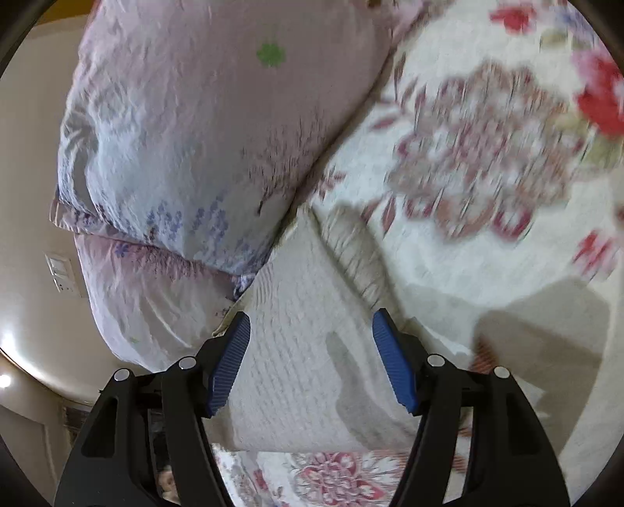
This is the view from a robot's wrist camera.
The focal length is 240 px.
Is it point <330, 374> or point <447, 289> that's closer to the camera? point <447, 289>
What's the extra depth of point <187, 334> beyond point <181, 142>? 18 cm
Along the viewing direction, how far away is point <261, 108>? 16 cm
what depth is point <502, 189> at 8 cm
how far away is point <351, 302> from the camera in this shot 15 cm
